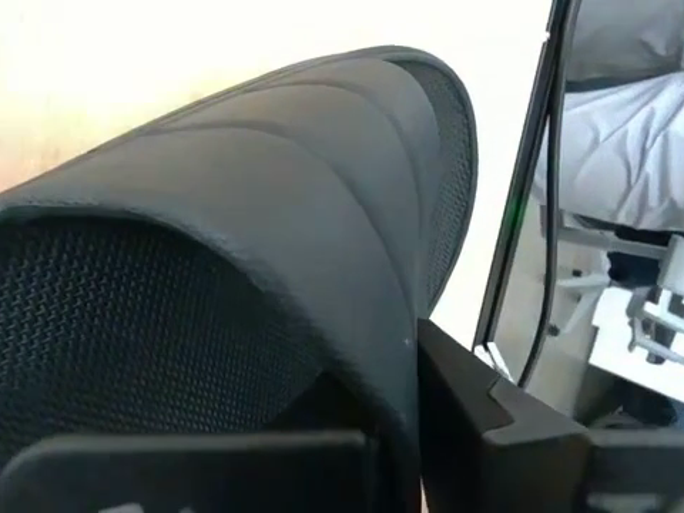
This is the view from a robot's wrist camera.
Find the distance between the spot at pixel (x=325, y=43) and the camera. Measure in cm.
13.4
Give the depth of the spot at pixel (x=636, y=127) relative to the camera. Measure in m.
0.528
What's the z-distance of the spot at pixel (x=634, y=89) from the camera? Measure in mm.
547
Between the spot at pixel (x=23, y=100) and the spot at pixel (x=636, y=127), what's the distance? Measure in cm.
61.1
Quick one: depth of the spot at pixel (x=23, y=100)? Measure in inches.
3.6
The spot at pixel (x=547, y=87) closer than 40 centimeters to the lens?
Yes.
